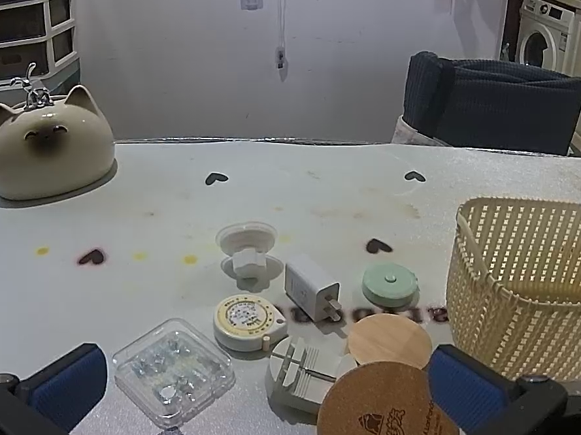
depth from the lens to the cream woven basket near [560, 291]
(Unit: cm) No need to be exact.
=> I'd estimate 42 cm.
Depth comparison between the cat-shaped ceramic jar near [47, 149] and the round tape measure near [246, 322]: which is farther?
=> That's the cat-shaped ceramic jar.
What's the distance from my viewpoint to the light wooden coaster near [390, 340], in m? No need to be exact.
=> 0.37 m or so.
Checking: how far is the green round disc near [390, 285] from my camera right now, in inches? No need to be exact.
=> Depth: 17 in.
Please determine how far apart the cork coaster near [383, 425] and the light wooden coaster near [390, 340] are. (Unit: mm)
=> 86 mm
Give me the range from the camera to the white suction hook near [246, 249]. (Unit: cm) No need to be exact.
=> The white suction hook near [246, 249] sits about 44 cm away.
